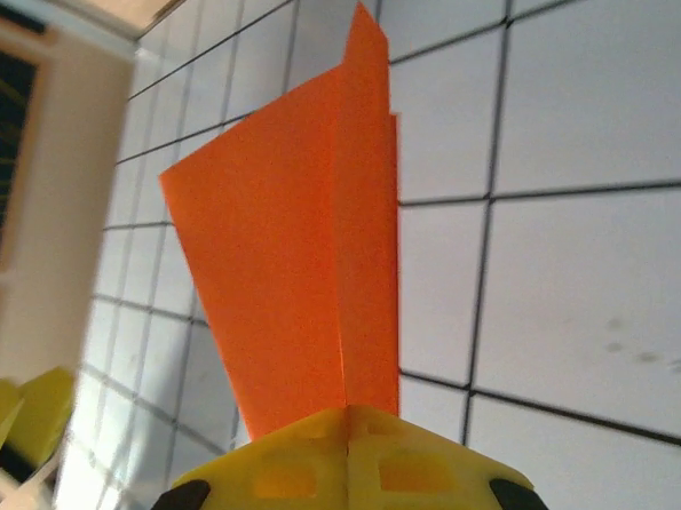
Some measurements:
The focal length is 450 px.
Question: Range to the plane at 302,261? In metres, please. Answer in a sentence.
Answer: I'd estimate 0.127 meters.

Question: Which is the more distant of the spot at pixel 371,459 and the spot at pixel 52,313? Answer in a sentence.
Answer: The spot at pixel 52,313 is more distant.

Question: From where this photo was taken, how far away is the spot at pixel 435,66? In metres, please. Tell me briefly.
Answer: Around 0.280 meters.

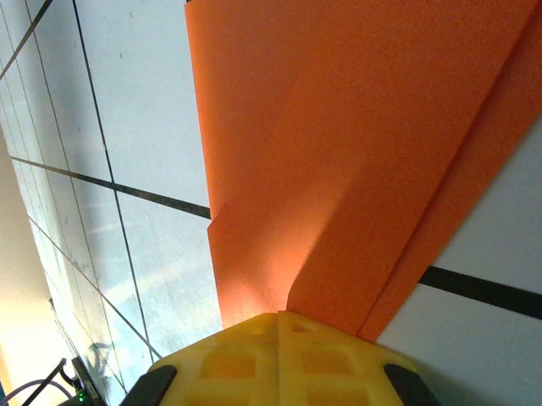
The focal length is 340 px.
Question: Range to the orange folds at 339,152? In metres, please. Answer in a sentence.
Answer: I'd estimate 0.066 meters.

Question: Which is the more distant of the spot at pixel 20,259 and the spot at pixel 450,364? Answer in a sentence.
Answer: The spot at pixel 20,259 is more distant.

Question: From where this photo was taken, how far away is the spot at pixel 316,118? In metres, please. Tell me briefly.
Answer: Around 0.068 meters.

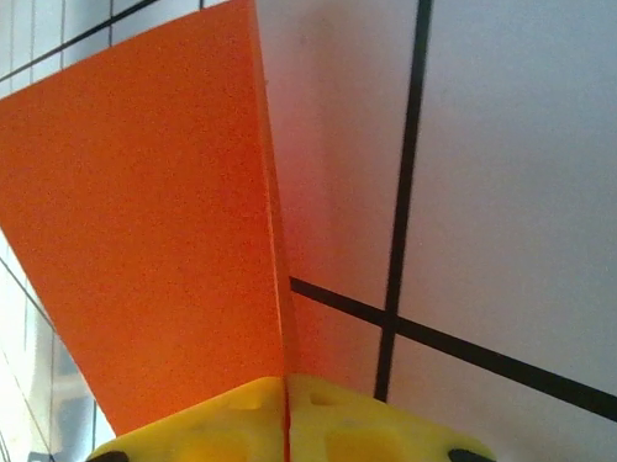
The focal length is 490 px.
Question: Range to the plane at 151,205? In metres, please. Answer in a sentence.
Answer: I'd estimate 0.123 meters.

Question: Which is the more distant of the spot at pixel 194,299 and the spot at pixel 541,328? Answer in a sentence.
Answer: The spot at pixel 194,299 is more distant.

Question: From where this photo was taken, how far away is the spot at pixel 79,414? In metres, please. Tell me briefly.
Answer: Around 0.300 meters.

